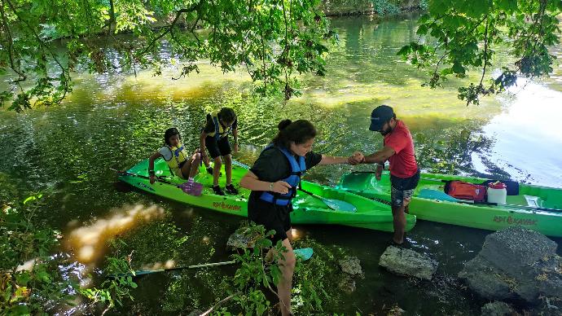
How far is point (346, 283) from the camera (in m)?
5.418
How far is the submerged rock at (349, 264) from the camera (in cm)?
571.5
